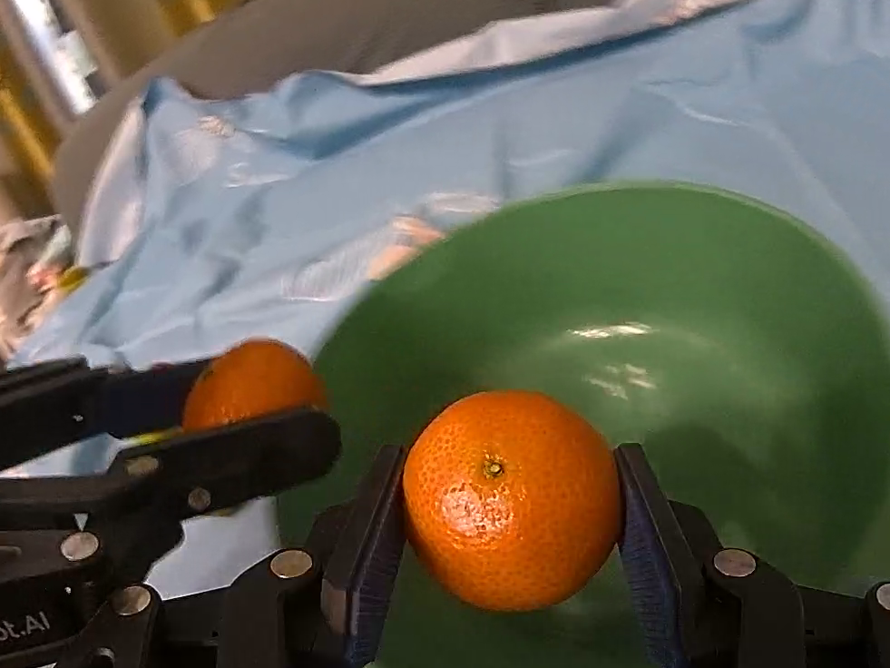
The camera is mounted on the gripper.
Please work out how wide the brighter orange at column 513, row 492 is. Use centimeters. About 4.0 cm.
